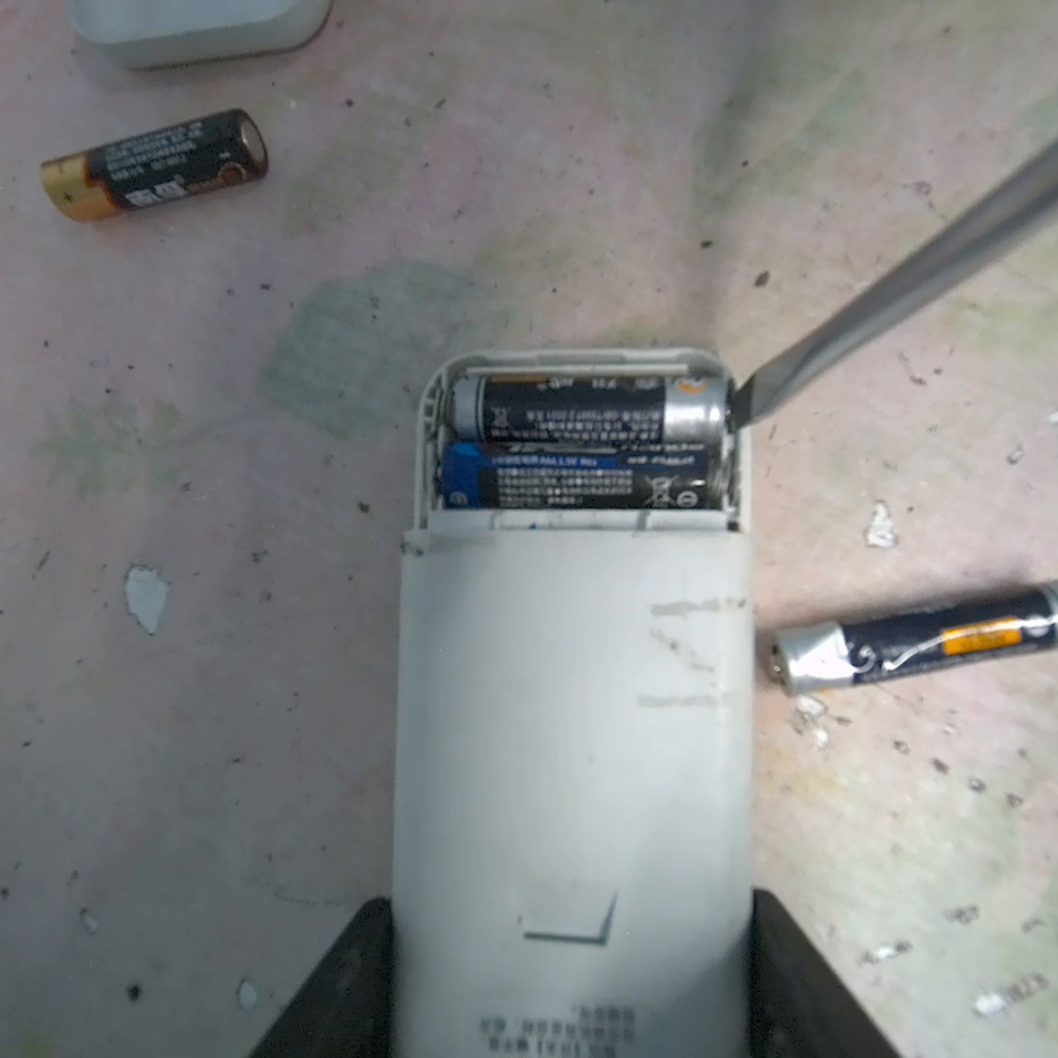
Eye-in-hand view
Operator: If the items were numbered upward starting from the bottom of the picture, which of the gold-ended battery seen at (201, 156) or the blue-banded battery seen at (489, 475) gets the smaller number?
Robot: The blue-banded battery.
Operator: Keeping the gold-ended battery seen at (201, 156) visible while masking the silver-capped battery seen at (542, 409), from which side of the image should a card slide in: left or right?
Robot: Right.
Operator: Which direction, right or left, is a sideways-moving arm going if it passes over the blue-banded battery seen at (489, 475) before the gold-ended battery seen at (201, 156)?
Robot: Left.
